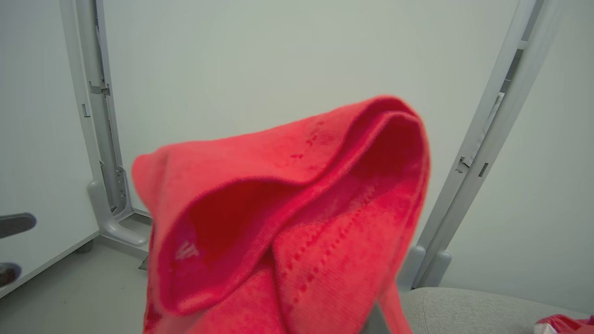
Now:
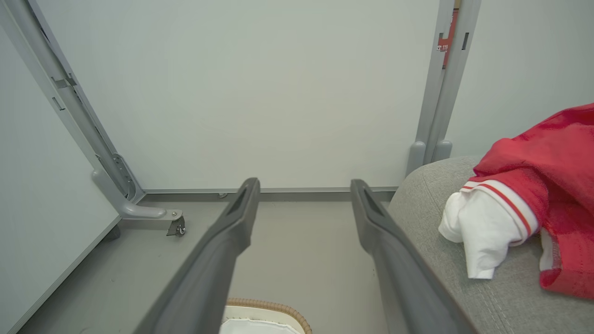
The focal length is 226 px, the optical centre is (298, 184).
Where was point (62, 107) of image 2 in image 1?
[87, 115]
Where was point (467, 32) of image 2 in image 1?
[486, 163]
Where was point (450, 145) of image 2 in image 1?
[449, 259]
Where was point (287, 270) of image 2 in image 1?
out of view
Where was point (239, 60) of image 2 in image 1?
[270, 125]
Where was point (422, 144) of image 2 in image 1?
[422, 250]
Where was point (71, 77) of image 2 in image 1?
[107, 87]
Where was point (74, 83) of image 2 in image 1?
[108, 93]
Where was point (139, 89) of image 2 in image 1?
[167, 120]
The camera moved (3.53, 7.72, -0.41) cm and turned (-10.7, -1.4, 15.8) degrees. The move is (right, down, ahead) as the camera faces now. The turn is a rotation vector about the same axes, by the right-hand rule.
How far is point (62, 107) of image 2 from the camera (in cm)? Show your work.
Match in image 1: (87, 115)
Lens distortion: too large to triangulate
Estimated depth ≈ 59.0 cm
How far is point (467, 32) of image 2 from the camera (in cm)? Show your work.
Match in image 1: (486, 163)
Lens distortion: too large to triangulate
Estimated depth ≈ 49.2 cm
